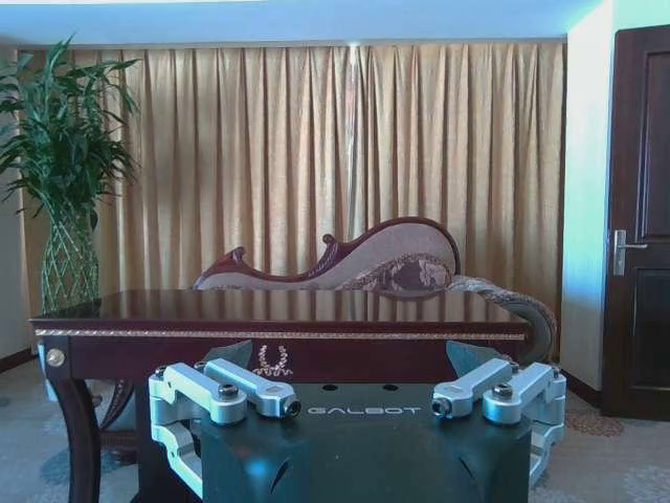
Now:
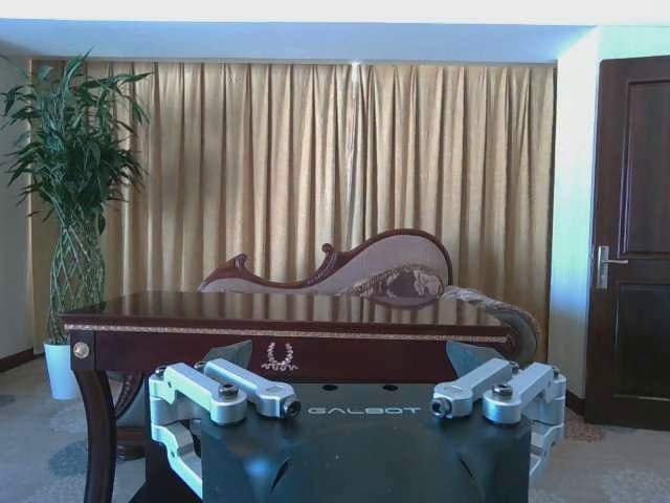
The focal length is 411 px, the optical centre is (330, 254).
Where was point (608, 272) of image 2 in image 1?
[626, 258]
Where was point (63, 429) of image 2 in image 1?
[57, 433]
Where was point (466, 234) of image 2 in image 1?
[473, 221]
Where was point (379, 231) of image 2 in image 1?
[382, 219]
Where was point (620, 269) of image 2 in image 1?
[638, 254]
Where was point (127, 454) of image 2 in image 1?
[121, 459]
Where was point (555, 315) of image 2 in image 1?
[567, 304]
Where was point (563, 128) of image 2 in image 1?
[575, 106]
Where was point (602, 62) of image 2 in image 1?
[618, 32]
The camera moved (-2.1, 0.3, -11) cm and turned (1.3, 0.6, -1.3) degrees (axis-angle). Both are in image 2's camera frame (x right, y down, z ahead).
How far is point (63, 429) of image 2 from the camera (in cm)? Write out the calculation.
Match in image 1: (57, 433)
Lens distortion: small
Without the rotation = (57, 433) rotated by (-1.3, -0.6, 1.3) degrees = (44, 439)
Parallax in x = 44 - 63 = -19 px
Pixels from centre = 44 - 330 = -286 px
Depth = (focal length * move right - pixels from centre * move ahead) / parallax = (411 * (-2.1) - (-286) * (-11)) / (-19) = (-863.1 - 3146) / (-19) = -4009.1 / (-19) = 211.0 cm
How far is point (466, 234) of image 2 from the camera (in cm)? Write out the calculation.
Match in image 1: (473, 221)
Lens distortion: small
Without the rotation = (473, 221) rotated by (-1.3, -0.6, 1.3) degrees = (469, 234)
Parallax in x = 469 - 466 = 3 px, too small to triangulate
Estimated depth ≈ 320.6 cm
